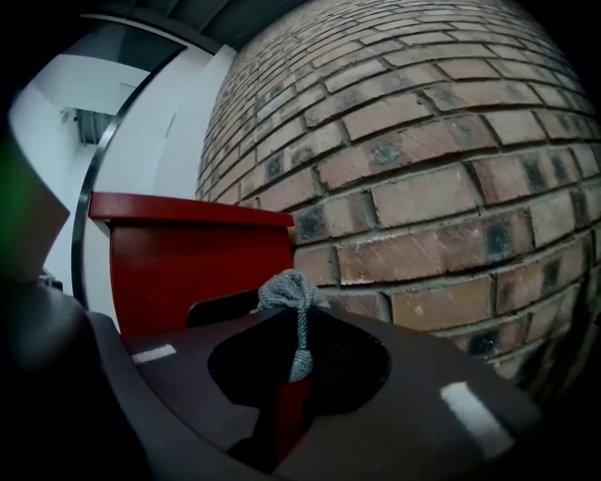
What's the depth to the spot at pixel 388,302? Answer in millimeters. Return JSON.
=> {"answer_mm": 135}
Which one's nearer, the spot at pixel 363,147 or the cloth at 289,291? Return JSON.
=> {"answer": "cloth at 289,291"}
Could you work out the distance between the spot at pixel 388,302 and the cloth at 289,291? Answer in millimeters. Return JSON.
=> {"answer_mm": 114}
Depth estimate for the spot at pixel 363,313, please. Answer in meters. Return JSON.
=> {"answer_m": 0.149}
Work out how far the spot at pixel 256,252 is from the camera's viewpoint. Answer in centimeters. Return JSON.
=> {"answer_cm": 14.3}
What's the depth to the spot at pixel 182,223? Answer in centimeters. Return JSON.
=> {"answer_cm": 8.5}
